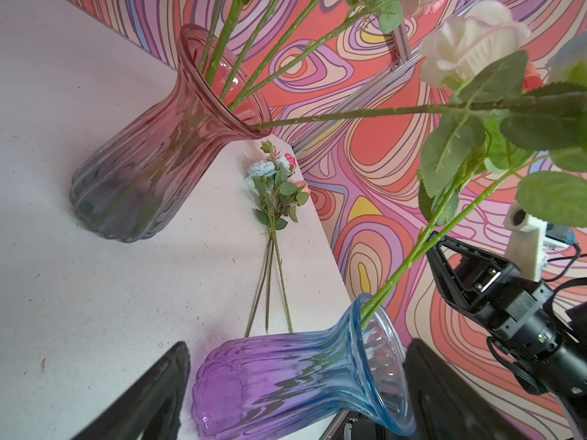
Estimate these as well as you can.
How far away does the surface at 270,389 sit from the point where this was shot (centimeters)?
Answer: 23.0 cm, roughly.
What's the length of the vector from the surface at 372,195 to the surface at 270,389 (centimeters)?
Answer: 66.1 cm
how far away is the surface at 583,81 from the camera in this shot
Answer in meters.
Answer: Looks like 0.126 m.
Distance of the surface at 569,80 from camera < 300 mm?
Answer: yes
